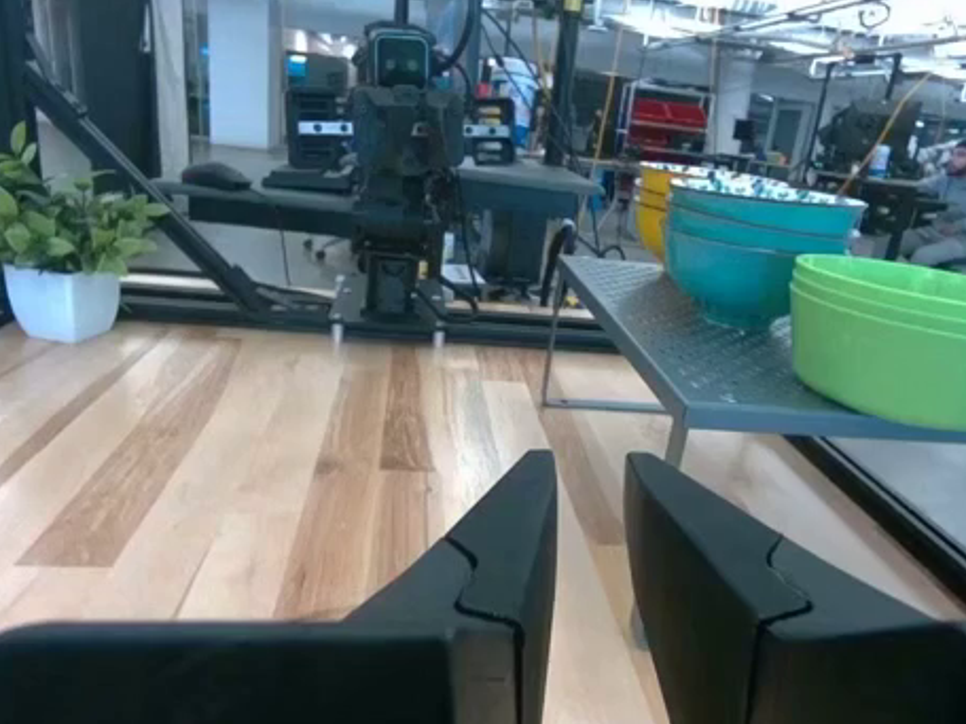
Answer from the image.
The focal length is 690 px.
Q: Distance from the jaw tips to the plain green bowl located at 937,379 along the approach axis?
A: 0.177 m.
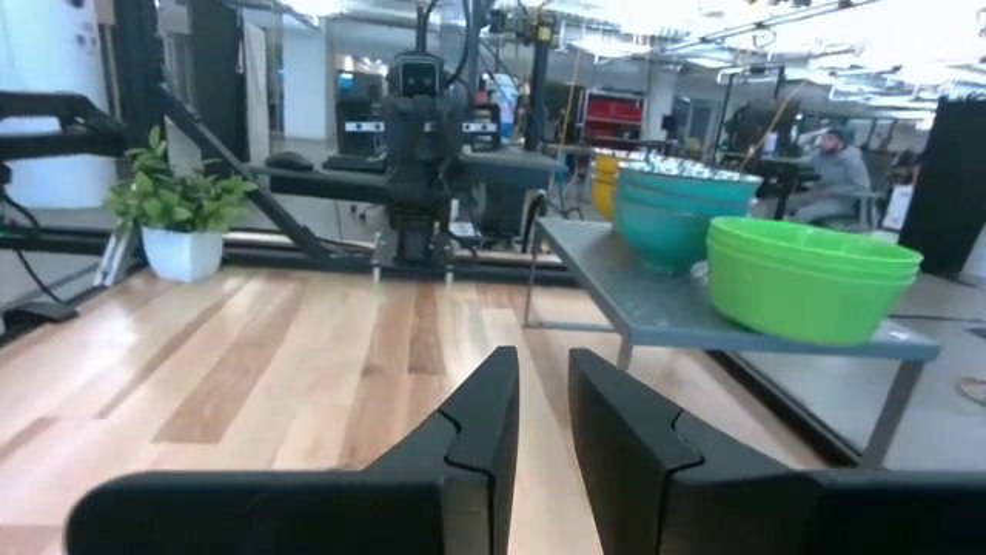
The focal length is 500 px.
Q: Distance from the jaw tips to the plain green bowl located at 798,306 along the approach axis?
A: 0.174 m.
